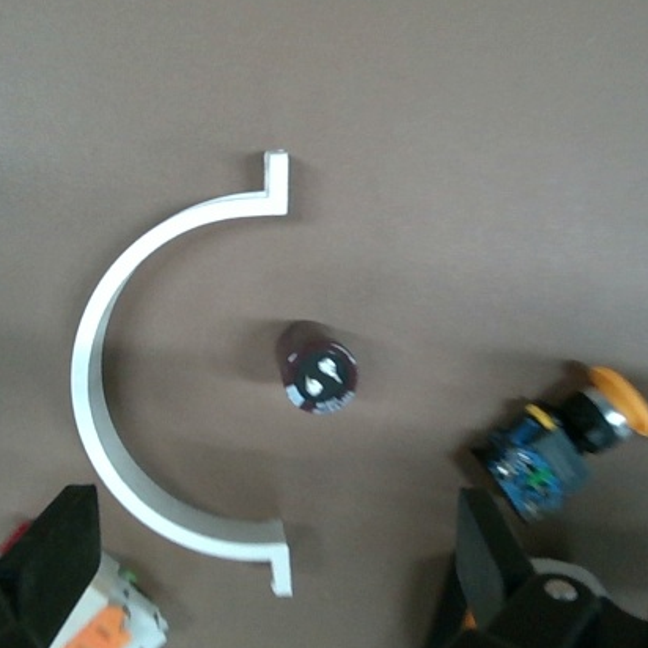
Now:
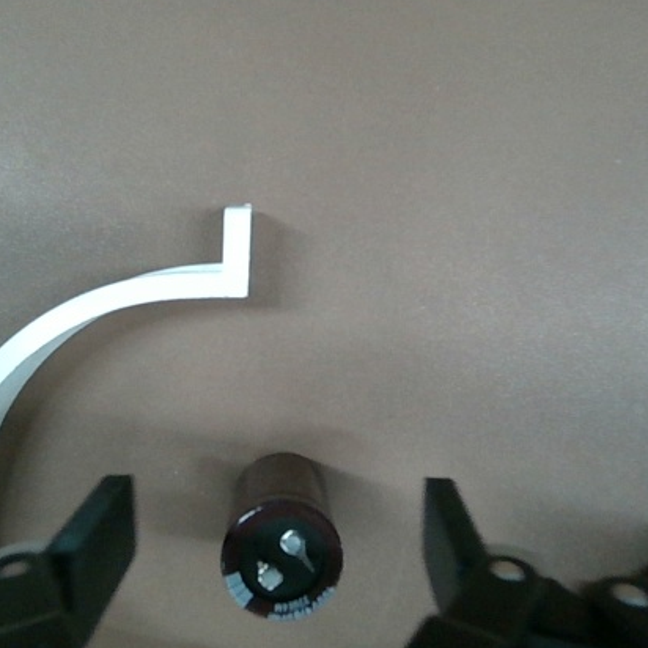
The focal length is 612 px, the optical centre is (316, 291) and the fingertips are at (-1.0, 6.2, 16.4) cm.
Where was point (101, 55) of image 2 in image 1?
[166, 41]
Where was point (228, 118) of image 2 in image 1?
[261, 87]
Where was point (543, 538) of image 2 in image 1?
[480, 371]
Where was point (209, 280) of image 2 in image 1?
[260, 203]
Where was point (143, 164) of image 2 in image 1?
[202, 121]
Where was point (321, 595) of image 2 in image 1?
[344, 396]
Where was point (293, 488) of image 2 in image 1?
[323, 335]
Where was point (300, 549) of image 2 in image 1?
[332, 370]
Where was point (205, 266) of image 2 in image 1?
[253, 194]
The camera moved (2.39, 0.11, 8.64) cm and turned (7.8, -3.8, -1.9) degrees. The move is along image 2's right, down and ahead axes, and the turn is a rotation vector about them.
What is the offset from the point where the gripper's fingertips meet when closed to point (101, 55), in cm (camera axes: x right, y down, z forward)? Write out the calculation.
Same point in image 1: (166, 41)
Lens distortion: small
With the camera's turn undone = (166, 41) rotated by (-7.8, 3.8, 1.9) degrees = (221, 132)
Shift in x = 221 - 101 = 120 px
Pixels from centre = 221 - 316 = -95 px
Depth = (focal length * move right - pixels from centre * move ahead) / shift = (612 * 2.39 - (-95) * 8.64) / 120 = (1462.68 - (-820.8)) / 120 = 2283.48 / 120 = 19.0 cm
Right of the camera = (x - centre x) * depth / focal length = (101 - 316) * 19.0 / 612 = -6.7 cm
Down from the camera = (y - centre y) * depth / focal length = (55 - 291) * 19.0 / 612 = -7.3 cm
From the fingertips = (right, down, depth) - fingertips = (-6.7, -7.3, 19.0) - (-1.0, 6.2, 16.4) = (-5.7, -13.5, 2.6) cm
Between the fingers? no
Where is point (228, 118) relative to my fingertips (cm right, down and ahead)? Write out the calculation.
Same point in image 1: (261, 87)
Lens distortion: small
With the camera's turn undone = (261, 87) rotated by (-7.8, 3.8, 1.9) degrees = (308, 176)
Shift in x = 308 - 228 = 80 px
Pixels from centre = 308 - 316 = -8 px
Depth = (focal length * move right - pixels from centre * move ahead) / shift = (612 * 2.39 - (-8) * 8.64) / 80 = (1462.68 - (-69.12)) / 80 = 1531.8 / 80 = 19.1 cm
Right of the camera = (x - centre x) * depth / focal length = (228 - 316) * 19.1 / 612 = -2.7 cm
Down from the camera = (y - centre y) * depth / focal length = (118 - 291) * 19.1 / 612 = -5.4 cm
From the fingertips = (right, down, depth) - fingertips = (-2.7, -5.4, 19.1) - (-1.0, 6.2, 16.4) = (-1.7, -11.6, 2.7) cm
Between the fingers? no
